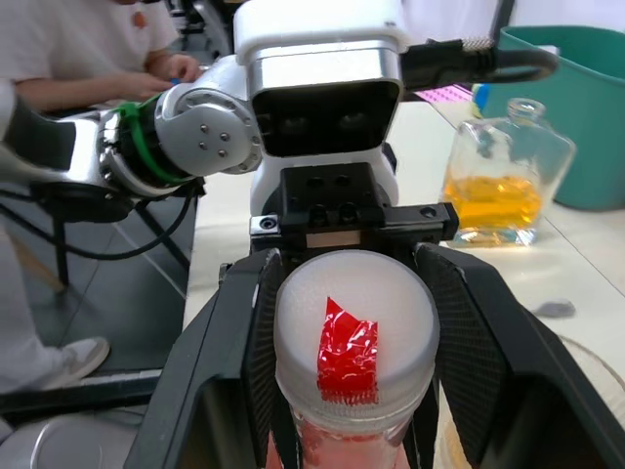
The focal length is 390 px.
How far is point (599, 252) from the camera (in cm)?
40.2
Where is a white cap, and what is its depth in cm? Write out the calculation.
Location: (372, 285)
Endpoints: (356, 250), (356, 433)
Apparent size = 433 − 250 = 183 px
Physical size ≈ 4.3 cm
Distance = focal length × physical size ÷ apparent size = 390 × 4.3 ÷ 183 = 9.2 cm
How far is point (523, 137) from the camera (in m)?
0.335
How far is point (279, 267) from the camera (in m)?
0.102
